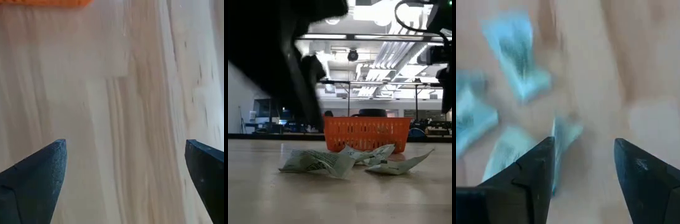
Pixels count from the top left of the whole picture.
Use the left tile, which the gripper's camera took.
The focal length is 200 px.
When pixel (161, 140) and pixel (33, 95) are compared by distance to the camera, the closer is pixel (33, 95).
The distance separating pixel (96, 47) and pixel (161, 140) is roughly 10.3 centimeters.
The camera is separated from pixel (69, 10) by 17.1 centimeters.
